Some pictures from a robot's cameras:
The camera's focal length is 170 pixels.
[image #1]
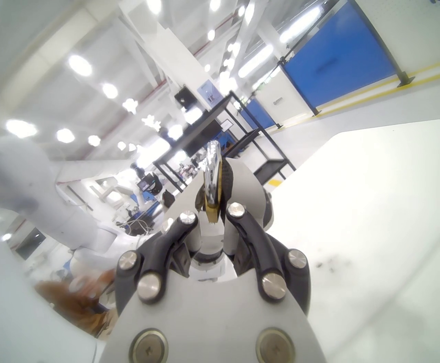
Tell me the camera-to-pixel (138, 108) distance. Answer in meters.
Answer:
4.93 meters
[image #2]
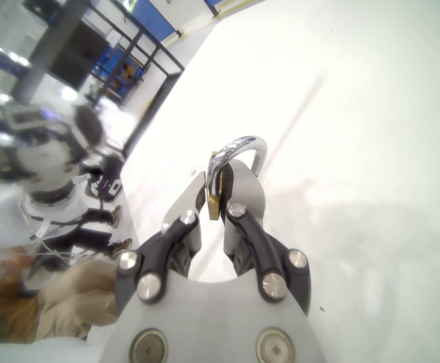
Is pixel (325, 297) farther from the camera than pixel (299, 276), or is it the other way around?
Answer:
Pixel (325, 297)
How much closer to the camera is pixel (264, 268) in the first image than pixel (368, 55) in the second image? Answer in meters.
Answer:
0.09 meters
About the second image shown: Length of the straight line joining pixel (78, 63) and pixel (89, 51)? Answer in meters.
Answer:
0.33 meters
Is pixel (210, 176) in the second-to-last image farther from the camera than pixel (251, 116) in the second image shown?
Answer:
No
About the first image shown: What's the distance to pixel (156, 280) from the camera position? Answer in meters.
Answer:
0.06 meters
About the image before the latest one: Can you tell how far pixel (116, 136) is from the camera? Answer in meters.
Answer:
5.04 meters
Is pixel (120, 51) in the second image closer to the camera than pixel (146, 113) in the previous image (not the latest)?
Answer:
Yes
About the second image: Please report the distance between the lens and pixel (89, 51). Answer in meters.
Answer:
3.01 meters
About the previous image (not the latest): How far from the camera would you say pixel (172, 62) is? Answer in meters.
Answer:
3.18 meters
